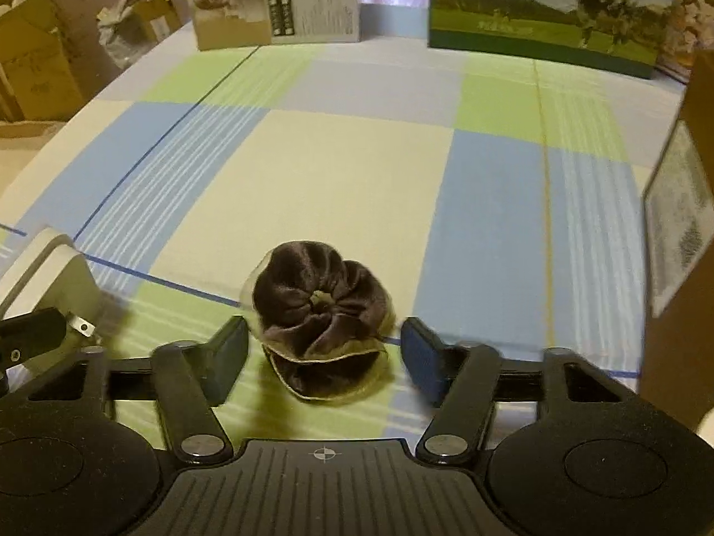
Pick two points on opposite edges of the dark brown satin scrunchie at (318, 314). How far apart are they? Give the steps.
Physical size ≈ 6.5 cm
Opposite edges: (268, 253), (366, 376)
Size in the image = √((366 - 268)² + (376 - 253)²) = 157 px
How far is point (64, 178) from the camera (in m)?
0.294
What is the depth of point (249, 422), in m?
0.162
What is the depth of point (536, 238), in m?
0.216
